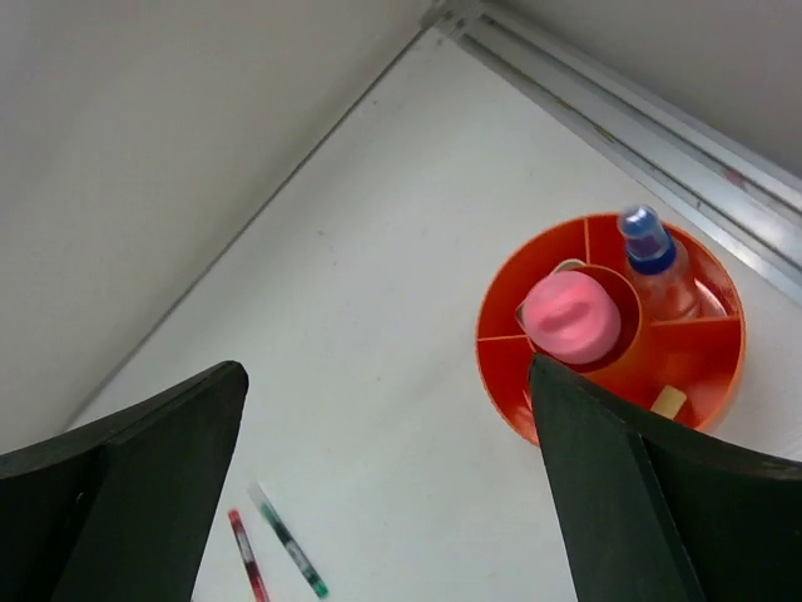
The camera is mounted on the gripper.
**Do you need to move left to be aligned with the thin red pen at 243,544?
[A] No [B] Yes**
B

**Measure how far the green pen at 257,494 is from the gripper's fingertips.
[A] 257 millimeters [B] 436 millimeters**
B

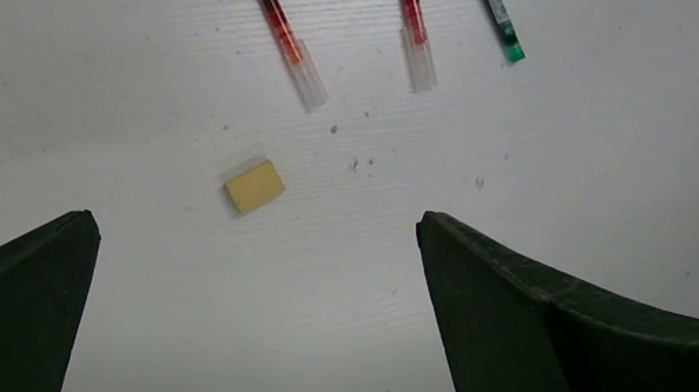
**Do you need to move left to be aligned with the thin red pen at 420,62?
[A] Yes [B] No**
B

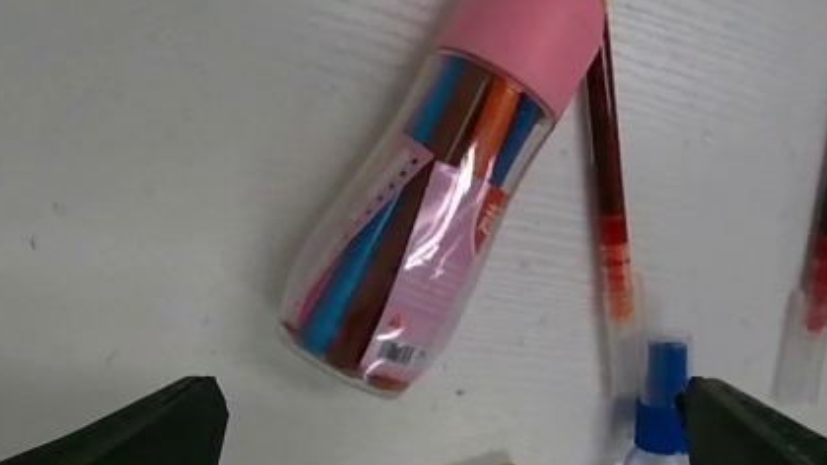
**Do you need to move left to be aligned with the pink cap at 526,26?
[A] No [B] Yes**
A

